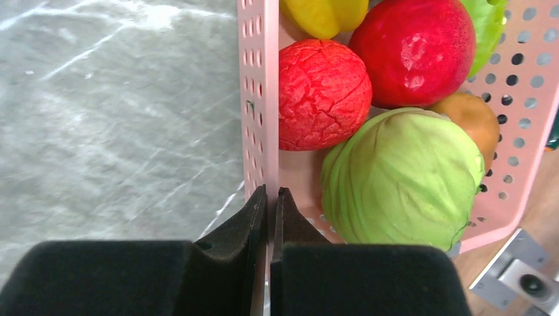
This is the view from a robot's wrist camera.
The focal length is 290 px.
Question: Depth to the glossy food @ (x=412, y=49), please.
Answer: 15.7 cm

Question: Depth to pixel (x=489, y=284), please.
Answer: 36.3 cm

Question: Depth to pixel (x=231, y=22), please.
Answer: 18.9 cm

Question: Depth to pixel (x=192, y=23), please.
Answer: 18.2 cm

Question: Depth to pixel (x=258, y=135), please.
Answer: 14.4 cm

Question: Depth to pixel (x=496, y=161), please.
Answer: 21.7 cm

